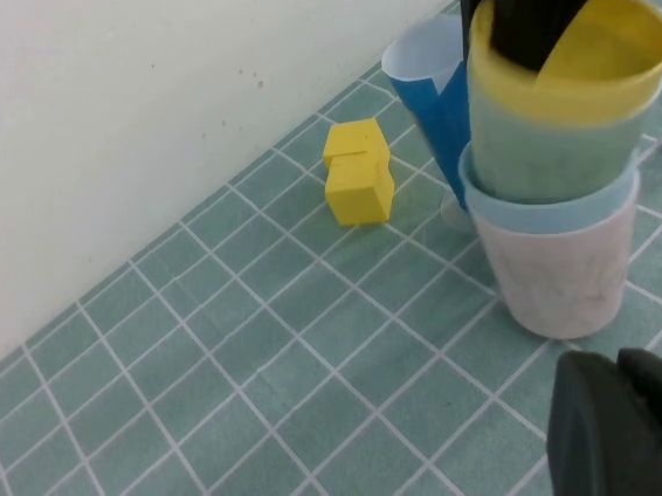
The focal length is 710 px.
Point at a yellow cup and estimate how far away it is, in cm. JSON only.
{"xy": [557, 130], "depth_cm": 26.2}
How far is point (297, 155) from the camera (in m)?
0.584
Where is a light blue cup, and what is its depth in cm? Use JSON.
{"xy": [583, 212], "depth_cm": 29.5}
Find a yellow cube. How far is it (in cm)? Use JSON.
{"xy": [359, 191], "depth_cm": 47.7}
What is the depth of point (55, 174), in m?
0.509
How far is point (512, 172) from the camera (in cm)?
29.2
